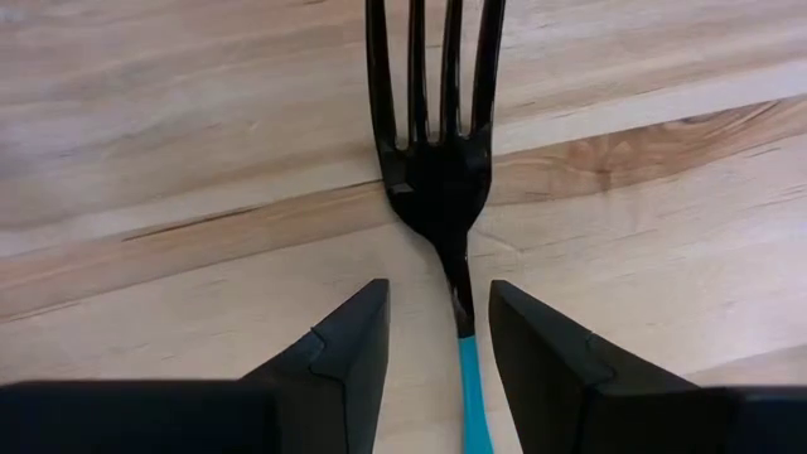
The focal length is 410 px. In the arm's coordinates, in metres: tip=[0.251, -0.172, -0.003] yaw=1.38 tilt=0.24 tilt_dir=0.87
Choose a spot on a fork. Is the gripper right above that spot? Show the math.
Fork: at (434, 164)
Spot straight below the gripper: (438, 289)
Gap right in the image ≈ -0.003 m
Gap up in the image ≈ 0.038 m
Image right, in the arm's axes = (cos(yaw), sin(yaw)) = (cos(1.38), sin(1.38)) = (0.190, 0.982)
Image up, in the arm's axes = (-sin(yaw), cos(yaw)) = (-0.982, 0.190)
Move = gap right · image right + gap up · image up = -0.003 · (0.190, 0.982) + 0.038 · (-0.982, 0.190) = (-0.038, 0.004) m
Target = tip + move = (0.251, -0.172) + (-0.038, 0.004) = (0.213, -0.168) m
Length of the move = √((-0.038)² + 0.004²) = 0.038 m
Lined up (within 0.02 m)? 0.038 ≥ 0.02, so no
